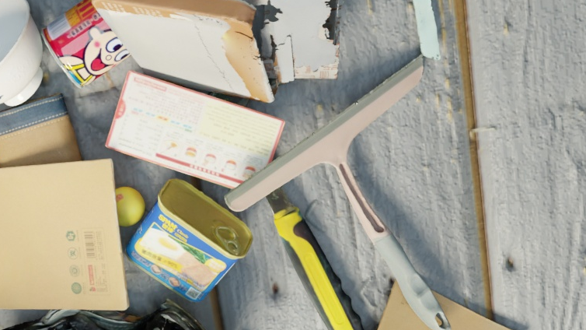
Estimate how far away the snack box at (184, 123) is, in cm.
68.2
